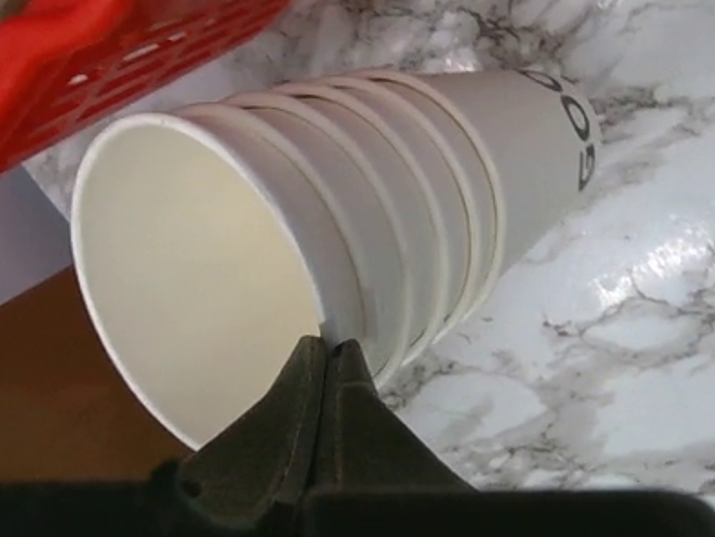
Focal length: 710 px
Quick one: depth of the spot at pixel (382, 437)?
8.9 cm.
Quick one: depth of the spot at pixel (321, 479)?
7.8 cm.
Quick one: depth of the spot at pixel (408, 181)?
17.5 cm.
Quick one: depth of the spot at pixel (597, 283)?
37.5 cm.
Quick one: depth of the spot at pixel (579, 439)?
41.7 cm.
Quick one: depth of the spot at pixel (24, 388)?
24.1 cm.
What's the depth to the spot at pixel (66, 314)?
Looks like 27.3 cm.
